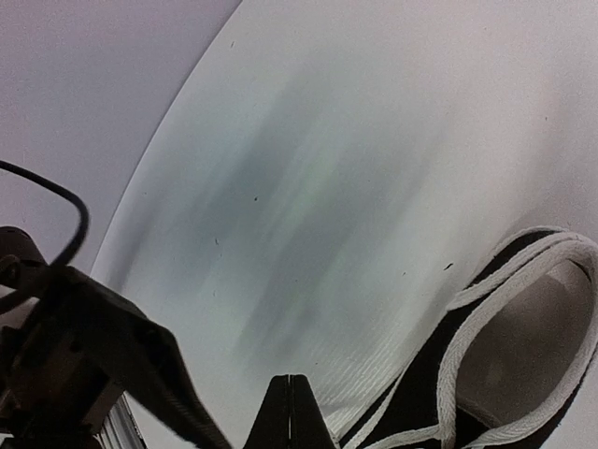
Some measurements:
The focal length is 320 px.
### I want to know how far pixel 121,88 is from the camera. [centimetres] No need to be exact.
Looks like 46 centimetres.

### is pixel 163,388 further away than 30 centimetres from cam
No

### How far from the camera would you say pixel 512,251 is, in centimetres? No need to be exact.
Roughly 11 centimetres from the viewpoint.

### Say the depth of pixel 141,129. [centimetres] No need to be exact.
About 51 centimetres.

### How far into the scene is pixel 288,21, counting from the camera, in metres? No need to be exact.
Approximately 0.37 metres.

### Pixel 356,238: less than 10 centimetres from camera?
No

